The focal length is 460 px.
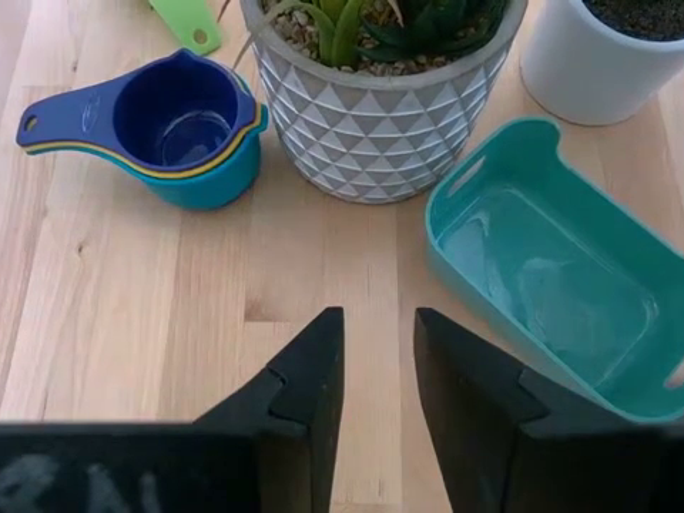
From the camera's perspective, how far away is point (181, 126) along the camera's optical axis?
0.976ft

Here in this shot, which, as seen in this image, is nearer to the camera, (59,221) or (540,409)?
(540,409)

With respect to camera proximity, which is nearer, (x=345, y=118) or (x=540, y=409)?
(x=540, y=409)

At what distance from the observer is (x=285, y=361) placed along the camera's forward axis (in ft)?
0.251

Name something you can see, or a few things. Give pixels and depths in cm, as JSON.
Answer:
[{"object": "teal basket", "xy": [583, 285], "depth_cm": 28.2}, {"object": "succulent", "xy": [376, 86], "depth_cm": 18.6}]

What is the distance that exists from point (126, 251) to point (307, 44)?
17.7 centimetres

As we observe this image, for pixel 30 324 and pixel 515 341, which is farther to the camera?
pixel 30 324

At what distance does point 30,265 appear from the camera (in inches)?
11.45

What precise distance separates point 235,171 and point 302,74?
0.307 ft

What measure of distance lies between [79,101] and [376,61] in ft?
0.584

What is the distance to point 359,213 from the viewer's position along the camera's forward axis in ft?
0.986

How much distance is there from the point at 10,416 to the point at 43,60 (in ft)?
0.835

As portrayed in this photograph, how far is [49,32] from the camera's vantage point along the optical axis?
35.3 centimetres

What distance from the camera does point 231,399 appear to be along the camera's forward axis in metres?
0.064

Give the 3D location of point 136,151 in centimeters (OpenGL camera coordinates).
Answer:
(-12.2, 6.2, -27.2)

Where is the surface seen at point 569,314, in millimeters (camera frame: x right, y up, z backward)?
(136, -35, -277)

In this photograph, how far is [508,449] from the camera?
0.062 m

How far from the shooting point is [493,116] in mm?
327
